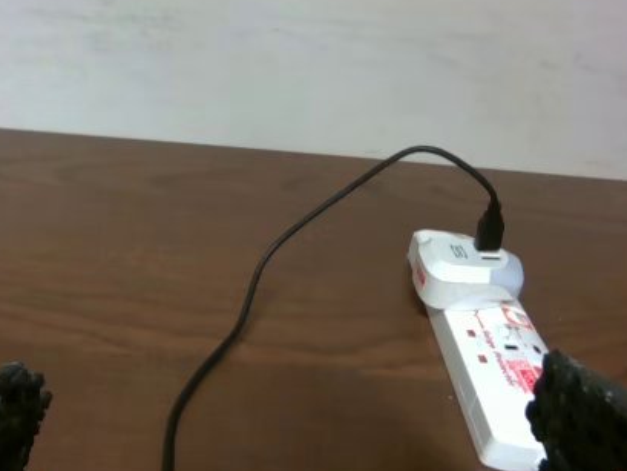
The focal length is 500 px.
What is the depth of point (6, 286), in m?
0.37
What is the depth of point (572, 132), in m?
0.59
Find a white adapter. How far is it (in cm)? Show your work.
Location: (468, 281)
Edge pixels: (445, 362), (535, 331)
Span in the image = sqrt((535 - 445)^2 + (362 - 331)^2) = 95 px
Real span: about 6.2 cm
Distance = focal length * real span / span in the image = 500 * 6.2 / 95 = 32.6 cm
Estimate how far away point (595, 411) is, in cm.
7.6
